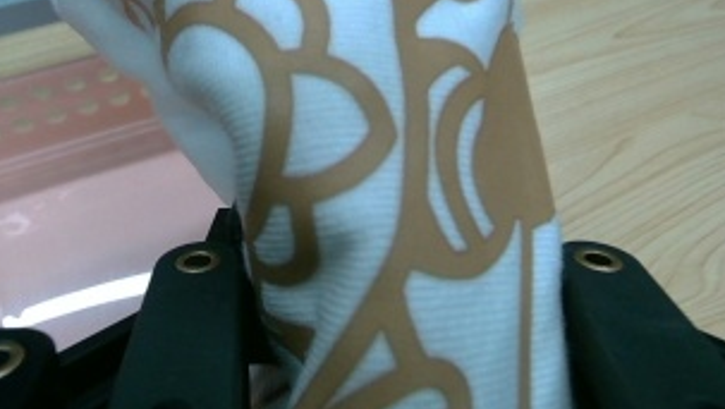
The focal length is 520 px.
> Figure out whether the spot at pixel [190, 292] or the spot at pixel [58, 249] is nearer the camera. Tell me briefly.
Pretty sure it's the spot at pixel [190, 292].
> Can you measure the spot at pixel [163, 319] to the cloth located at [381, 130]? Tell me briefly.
Looks like 3.7 cm.
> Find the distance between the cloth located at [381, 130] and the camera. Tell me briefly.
Close to 6.1 cm.
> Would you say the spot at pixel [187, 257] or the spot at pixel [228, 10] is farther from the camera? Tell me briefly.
The spot at pixel [187, 257], it's more distant.
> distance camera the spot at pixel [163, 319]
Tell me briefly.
Close to 6.6 cm.
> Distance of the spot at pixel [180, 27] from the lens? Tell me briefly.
Maybe 6.1 cm.
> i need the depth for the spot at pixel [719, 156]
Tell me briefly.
28.7 cm.
